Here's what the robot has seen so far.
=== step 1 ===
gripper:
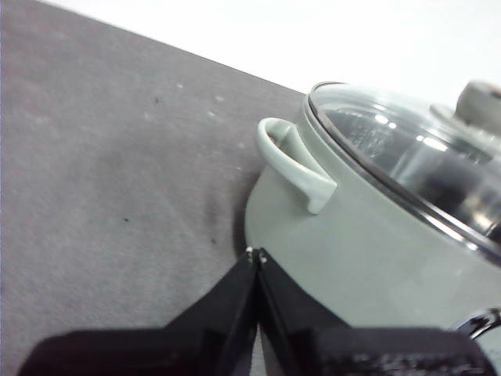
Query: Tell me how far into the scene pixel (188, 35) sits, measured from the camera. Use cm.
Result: 69.4 centimetres
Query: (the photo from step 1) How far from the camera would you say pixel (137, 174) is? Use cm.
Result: 33.8 centimetres
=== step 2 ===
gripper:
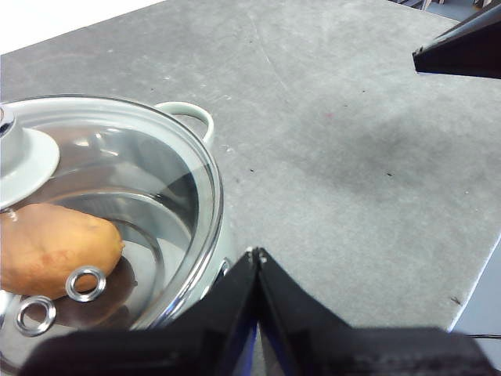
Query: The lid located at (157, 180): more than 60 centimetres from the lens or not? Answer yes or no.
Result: No
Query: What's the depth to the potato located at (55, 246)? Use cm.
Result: 21.0 centimetres
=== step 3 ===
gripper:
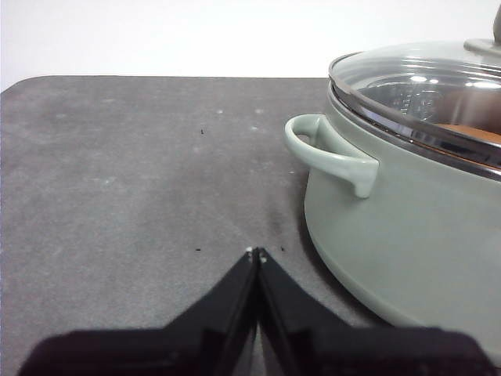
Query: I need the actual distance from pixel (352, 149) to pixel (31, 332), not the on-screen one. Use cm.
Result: 23.7 centimetres
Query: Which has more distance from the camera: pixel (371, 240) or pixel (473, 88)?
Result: Pixel (473, 88)
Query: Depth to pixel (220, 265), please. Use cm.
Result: 29.0 centimetres
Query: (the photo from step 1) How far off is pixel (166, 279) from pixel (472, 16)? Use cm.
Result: 81.0 centimetres
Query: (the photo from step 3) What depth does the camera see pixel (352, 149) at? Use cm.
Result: 20.6 centimetres
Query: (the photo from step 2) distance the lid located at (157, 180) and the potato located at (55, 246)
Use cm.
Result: 9.1 centimetres
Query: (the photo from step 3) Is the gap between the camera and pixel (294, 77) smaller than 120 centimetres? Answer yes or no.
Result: Yes
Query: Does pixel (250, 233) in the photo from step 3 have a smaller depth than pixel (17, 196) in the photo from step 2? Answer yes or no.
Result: No
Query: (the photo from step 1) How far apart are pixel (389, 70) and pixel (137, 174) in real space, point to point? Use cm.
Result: 64.4 centimetres
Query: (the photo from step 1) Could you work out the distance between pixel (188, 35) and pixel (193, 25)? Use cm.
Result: 2.2 centimetres
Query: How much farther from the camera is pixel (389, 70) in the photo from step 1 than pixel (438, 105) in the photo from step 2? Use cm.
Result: 26.5 centimetres
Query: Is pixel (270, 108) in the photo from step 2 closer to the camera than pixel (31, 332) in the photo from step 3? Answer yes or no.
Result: No
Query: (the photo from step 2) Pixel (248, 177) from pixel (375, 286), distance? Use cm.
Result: 18.1 centimetres
